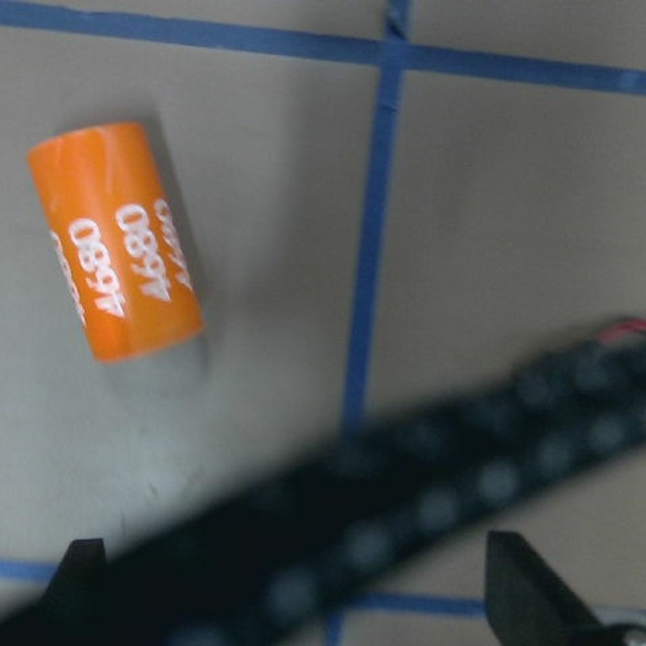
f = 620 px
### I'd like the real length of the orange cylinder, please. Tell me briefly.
around 0.083 m

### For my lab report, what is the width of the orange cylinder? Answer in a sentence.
I'd say 0.044 m.

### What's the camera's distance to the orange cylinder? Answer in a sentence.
It's roughly 0.223 m from the lens.

